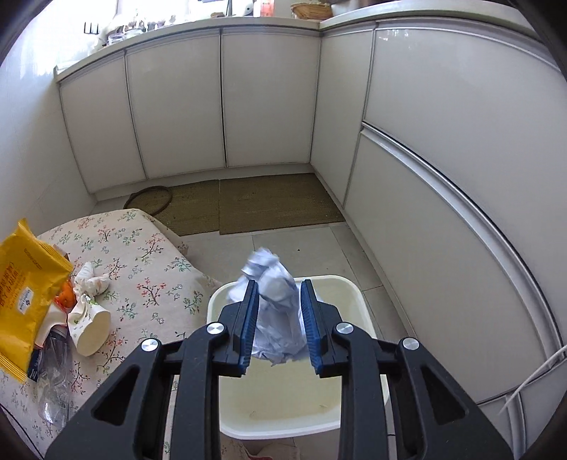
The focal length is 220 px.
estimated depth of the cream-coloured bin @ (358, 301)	29.6 cm
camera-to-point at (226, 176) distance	101.1 cm
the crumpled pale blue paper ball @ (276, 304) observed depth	12.8 cm
